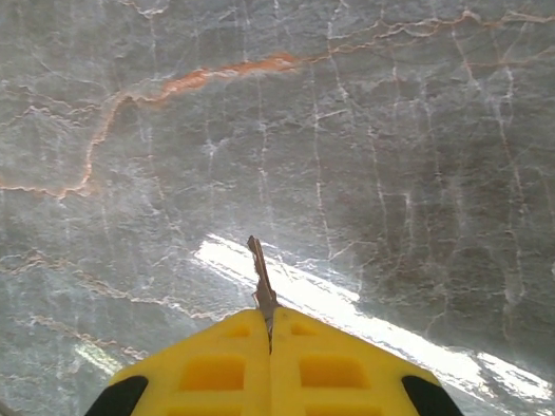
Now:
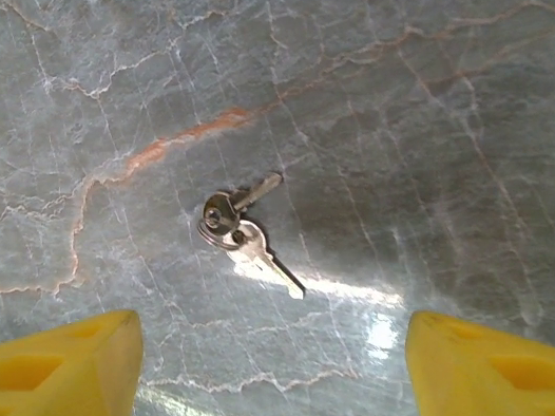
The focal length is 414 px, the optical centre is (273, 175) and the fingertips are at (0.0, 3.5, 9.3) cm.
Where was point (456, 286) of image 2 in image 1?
[451, 256]
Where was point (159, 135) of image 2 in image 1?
[204, 65]
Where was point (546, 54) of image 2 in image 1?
out of view
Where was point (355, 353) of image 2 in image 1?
[342, 302]
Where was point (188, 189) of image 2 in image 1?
[219, 121]
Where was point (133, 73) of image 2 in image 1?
[192, 1]
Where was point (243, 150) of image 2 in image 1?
[282, 94]
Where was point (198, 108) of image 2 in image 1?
[249, 46]
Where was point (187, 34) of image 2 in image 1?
out of view
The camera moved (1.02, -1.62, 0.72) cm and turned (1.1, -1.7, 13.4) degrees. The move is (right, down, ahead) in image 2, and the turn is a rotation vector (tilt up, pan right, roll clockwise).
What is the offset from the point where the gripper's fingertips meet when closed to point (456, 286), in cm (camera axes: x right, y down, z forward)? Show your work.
In image 1: (451, 256)
Lens distortion: small
With the camera's turn undone = (451, 256) rotated by (-1.1, 1.7, -13.4) degrees = (481, 220)
Parallax in y = 220 − 286 = -66 px
Pixels from centre = 220 − 175 = 45 px
Depth = (focal length × move down − pixels from centre × move ahead) ÷ parallax = (414 × (-1.62) − 45 × 0.72) ÷ (-66) = (-670.68 − 32.4) ÷ (-66) = -703.08 ÷ (-66) = 10.7 cm
Right of the camera = (x − centre x) × depth ÷ focal length = (456 − 273) × 10.7 ÷ 414 = 4.7 cm
Down from the camera = (y − centre y) × depth ÷ focal length = (286 − 175) × 10.7 ÷ 414 = 2.9 cm
Offset = (right, down, depth) − fingertips = (4.7, 2.9, 10.7) − (0.0, 3.5, 9.3) = (4.7, -0.6, 1.4) cm
Between the fingers? maybe
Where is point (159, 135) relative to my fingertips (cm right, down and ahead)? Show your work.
In image 1: (204, 65)
Lens distortion: small
With the camera's turn undone = (204, 65) rotated by (-1.1, 1.7, -13.4) degrees = (194, 91)
Parallax in y = 91 − 135 = -44 px
Pixels from centre = 91 − 175 = -84 px
Depth = (focal length × move down − pixels from centre × move ahead) ÷ parallax = (414 × (-1.62) − (-84) × 0.72) ÷ (-44) = (-670.68 − (-60.48)) ÷ (-44) = -610.2 ÷ (-44) = 13.9 cm
Right of the camera = (x − centre x) × depth ÷ focal length = (159 − 273) × 13.9 ÷ 414 = -3.8 cm
Down from the camera = (y − centre y) × depth ÷ focal length = (135 − 175) × 13.9 ÷ 414 = -1.3 cm
Offset = (right, down, depth) − fingertips = (-3.8, -1.3, 13.9) − (0.0, 3.5, 9.3) = (-3.8, -4.8, 4.6) cm
Between the fingers? no
